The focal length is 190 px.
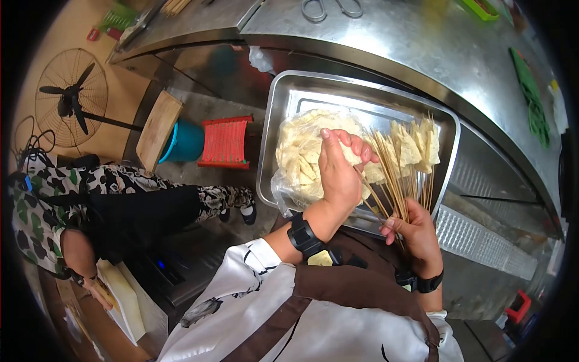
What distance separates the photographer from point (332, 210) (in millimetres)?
247

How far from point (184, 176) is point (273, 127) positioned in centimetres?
121.0

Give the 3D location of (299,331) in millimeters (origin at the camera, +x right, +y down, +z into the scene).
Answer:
(8, 148, 129)

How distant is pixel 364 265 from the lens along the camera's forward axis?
0.241 meters

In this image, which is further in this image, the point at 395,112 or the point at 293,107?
the point at 293,107

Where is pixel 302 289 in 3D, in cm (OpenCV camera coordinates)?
(1.2, 12.5, 17.4)

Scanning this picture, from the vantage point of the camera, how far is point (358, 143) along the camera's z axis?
246 millimetres

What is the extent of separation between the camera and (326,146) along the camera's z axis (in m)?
0.250

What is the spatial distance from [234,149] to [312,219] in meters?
0.664

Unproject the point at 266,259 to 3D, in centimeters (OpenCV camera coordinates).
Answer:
(-3.8, 12.8, 25.9)

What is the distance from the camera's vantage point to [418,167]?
28.3cm

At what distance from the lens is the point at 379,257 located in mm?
291

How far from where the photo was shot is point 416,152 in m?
0.264

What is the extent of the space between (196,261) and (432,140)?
35.00 inches

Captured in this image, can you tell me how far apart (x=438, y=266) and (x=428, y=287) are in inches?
1.98

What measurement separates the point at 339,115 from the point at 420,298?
0.406 m

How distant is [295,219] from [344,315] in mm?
157

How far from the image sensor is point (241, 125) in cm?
81.7

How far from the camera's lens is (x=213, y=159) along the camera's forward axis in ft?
2.811
